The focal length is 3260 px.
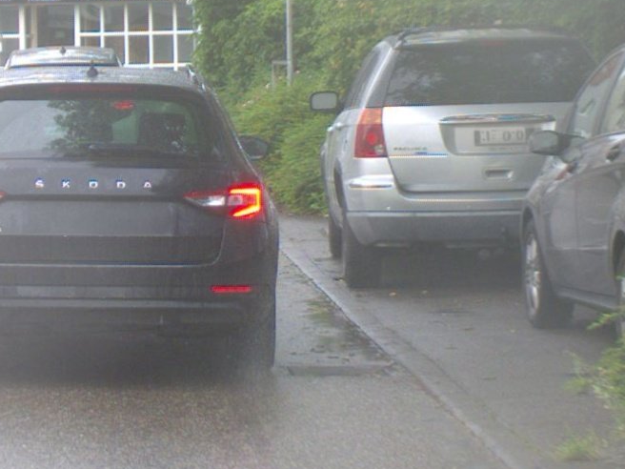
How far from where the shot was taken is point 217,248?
47.4ft

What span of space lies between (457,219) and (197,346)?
21.2ft

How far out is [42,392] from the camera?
48.3ft

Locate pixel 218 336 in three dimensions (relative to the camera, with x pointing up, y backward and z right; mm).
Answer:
(-452, -14560, -418)

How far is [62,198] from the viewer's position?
47.0 ft

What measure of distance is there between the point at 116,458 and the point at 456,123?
8.69 meters

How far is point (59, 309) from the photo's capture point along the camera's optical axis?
14402 mm

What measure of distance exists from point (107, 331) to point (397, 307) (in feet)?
18.1

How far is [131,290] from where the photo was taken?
47.1 feet

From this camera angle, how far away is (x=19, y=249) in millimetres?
14342

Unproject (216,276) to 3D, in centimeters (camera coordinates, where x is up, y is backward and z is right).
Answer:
(-19, -1444, -42)

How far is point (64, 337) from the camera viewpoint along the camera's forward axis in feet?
47.7

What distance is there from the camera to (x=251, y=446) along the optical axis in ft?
41.8

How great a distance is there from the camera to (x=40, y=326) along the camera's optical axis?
14.5 meters

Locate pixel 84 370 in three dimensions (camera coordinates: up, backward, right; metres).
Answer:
(-0.62, -14.97, -1.05)
